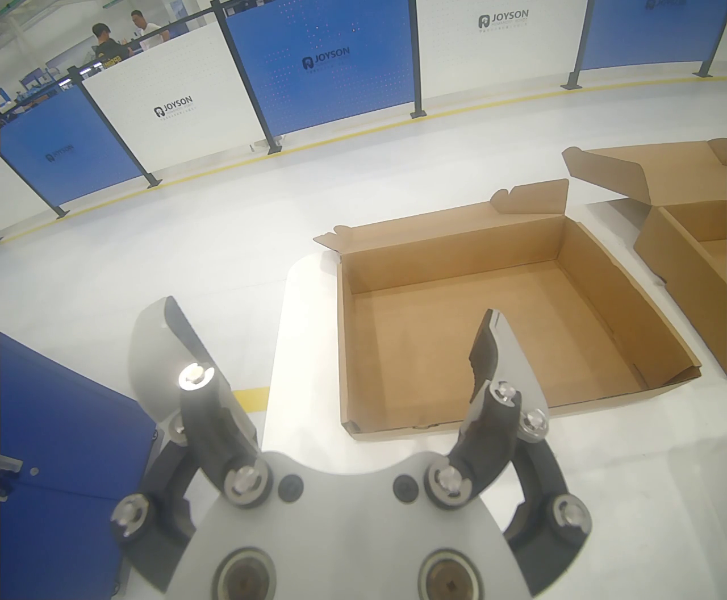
Give me the depth of pixel (188, 238). Use centimeters. Tell me briefly.
Pixel (188, 238) is at a depth of 210cm.
Give me the depth of pixel (263, 328). Use centimeters. Tell me briefly.
Pixel (263, 328) is at a depth of 139cm.
Give me the depth of pixel (634, 408). Use centimeters. Tell me briefly.
Pixel (634, 408) is at a depth of 25cm.
Give me the depth of pixel (107, 511). Use centimeters. Tell me briefly.
Pixel (107, 511) is at a depth of 84cm.
Give me the depth of pixel (533, 362). Use centimeters. Tell me briefly.
Pixel (533, 362) is at a depth of 30cm.
Give me the depth of pixel (124, 86). Use centimeters. Tell me briefly.
Pixel (124, 86) is at a depth of 227cm.
In this picture, how far from the camera is pixel (183, 87)? Use centimeters. Tell me briefly.
From the lens, pixel (183, 87) is about 234cm away.
